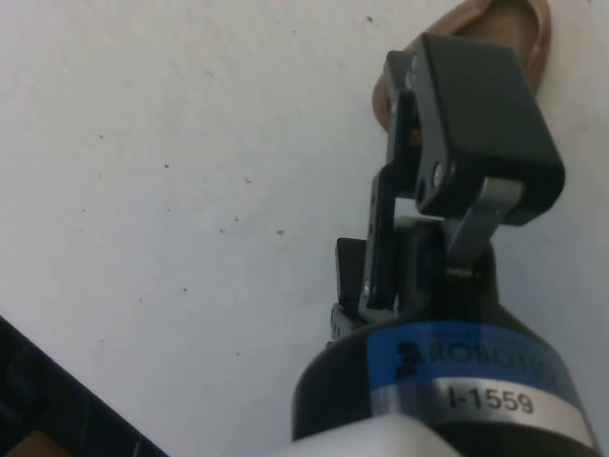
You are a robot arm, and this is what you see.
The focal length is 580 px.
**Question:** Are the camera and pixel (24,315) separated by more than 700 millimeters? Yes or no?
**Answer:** No

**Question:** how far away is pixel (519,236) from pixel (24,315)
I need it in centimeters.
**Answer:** About 42 centimeters

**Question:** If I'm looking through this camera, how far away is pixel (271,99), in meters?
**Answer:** About 0.35 meters

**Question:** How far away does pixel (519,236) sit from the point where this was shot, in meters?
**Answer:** About 0.35 meters

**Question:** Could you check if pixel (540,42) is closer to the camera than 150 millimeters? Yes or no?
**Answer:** No

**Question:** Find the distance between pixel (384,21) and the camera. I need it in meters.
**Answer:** About 0.31 meters

